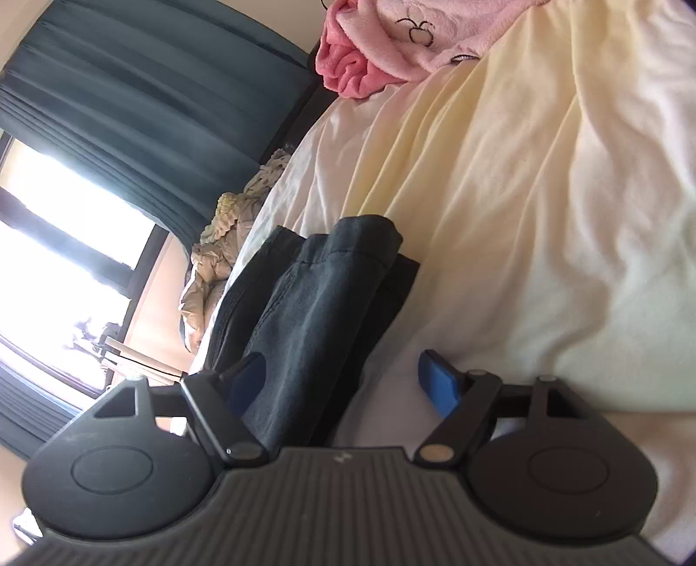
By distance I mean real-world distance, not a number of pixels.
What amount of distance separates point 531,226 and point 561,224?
0.016m

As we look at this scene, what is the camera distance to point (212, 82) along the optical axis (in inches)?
52.55

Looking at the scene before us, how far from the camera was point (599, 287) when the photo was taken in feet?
0.301

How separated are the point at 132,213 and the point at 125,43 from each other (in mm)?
967

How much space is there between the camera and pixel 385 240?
151mm

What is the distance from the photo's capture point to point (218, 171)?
142.9cm

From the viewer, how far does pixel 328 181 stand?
0.351 metres

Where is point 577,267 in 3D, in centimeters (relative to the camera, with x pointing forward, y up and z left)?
(10.3, 0.5, -9.2)

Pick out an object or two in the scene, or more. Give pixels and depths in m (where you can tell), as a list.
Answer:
- cream sheet (500, 196): 0.155 m
- garment (313, 296)
- pink fleece (373, 52): 0.329 m

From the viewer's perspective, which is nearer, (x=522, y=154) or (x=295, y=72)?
(x=522, y=154)

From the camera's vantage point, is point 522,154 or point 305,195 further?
point 305,195

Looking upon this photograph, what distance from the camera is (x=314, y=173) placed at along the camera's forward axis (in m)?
0.387

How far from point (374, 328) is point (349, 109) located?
351 mm

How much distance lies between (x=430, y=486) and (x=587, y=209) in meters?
0.123

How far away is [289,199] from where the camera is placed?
17.47 inches

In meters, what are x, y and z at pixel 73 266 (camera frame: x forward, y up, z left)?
(1.400, 0.080, 1.538)

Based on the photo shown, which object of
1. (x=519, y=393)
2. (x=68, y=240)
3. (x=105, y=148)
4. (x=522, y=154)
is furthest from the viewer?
(x=68, y=240)

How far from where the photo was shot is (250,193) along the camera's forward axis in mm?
1209
